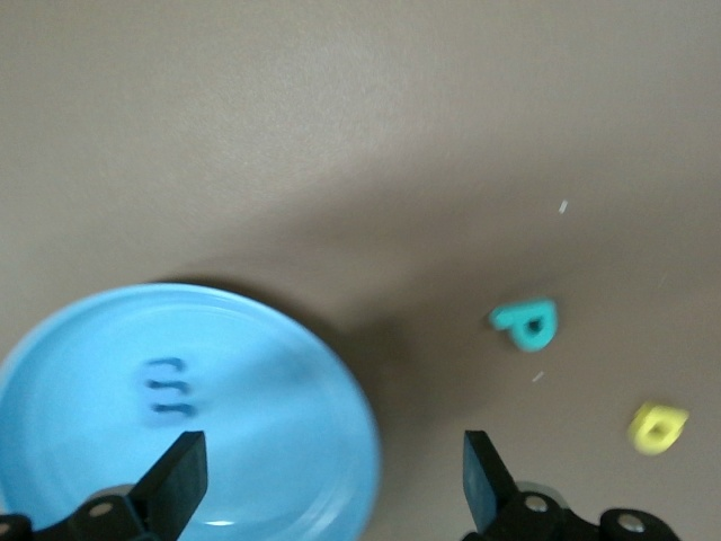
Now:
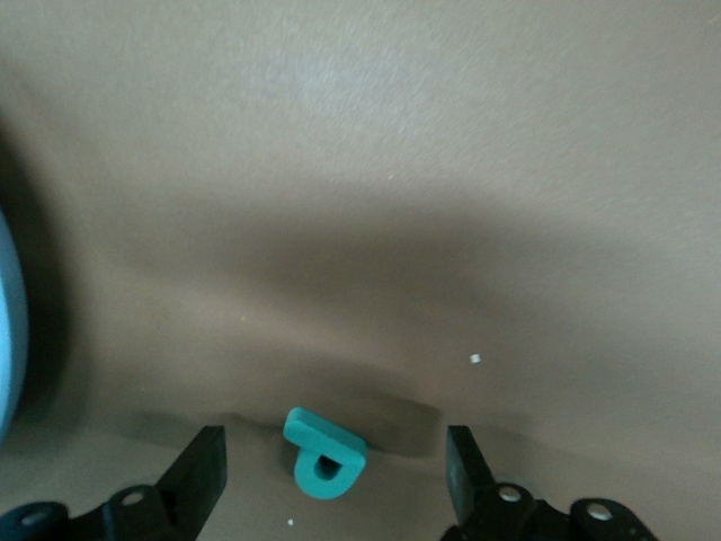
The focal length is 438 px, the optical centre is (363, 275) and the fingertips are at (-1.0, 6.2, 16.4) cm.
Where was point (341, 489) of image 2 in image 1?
[552, 331]
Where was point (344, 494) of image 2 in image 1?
[554, 334]
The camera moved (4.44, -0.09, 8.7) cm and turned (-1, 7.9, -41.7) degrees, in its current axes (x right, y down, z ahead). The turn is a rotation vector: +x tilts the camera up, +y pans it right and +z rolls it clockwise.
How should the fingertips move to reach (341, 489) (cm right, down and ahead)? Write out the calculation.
Match in image 1: (552, 331)
Lens distortion: small
Without the rotation = (552, 331) rotated by (1, -7.9, 41.7) degrees = (411, 408)
Disparity in y = 408 - 489 = -81 px
Pixels from centre = 408 - 275 = 133 px
Depth = (focal length · move down - pixels from centre · move ahead) / disparity = (438 · (-0.09) - 133 · 8.7) / (-81) = (-39.42 - 1157.1) / (-81) = -1196.52 / (-81) = 14.8 cm
Right of the camera = (x - centre x) · depth / focal length = (341 - 363) · 14.8 / 438 = -0.7 cm
Down from the camera = (y - centre y) · depth / focal length = (489 - 275) · 14.8 / 438 = 7.2 cm
Offset = (right, down, depth) - fingertips = (-0.7, 7.2, 14.8) - (-1.0, 6.2, 16.4) = (0.3, 1.0, -1.6) cm
Between the fingers? yes
